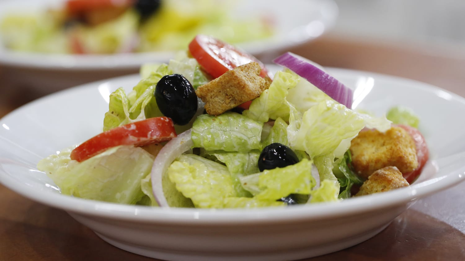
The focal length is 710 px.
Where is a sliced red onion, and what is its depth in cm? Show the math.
Position in the image: (316, 78)
Edge pixels: (281, 55), (352, 99)
Size in pixels = √((352 - 281)² + (99 - 55)²) = 84 px
True size ≈ 3.8 cm
Distance = focal length × true size / size in pixels = 710 × 3.8 / 84 = 32.1 cm
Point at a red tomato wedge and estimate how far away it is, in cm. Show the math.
Position in the image: (127, 137)
Edge pixels: (71, 152), (173, 125)
Size in pixels = √((173 - 71)² + (152 - 125)²) = 106 px
True size ≈ 4.4 cm
Distance = focal length × true size / size in pixels = 710 × 4.4 / 106 = 29.5 cm
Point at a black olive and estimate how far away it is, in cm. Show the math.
Position in the image: (176, 98)
Edge pixels: (165, 75), (187, 123)
Size in pixels = √((187 - 165)² + (123 - 75)²) = 53 px
True size ≈ 2.3 cm
Distance = focal length × true size / size in pixels = 710 × 2.3 / 53 = 30.8 cm
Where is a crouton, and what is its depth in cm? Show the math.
Position in the image: (232, 88)
Edge pixels: (203, 101), (268, 79)
Size in pixels = √((268 - 203)² + (101 - 79)²) = 69 px
True size ≈ 3.0 cm
Distance = focal length × true size / size in pixels = 710 × 3.0 / 69 = 30.9 cm
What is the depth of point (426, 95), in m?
0.391
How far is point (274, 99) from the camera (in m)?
0.309
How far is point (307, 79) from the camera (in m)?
0.322
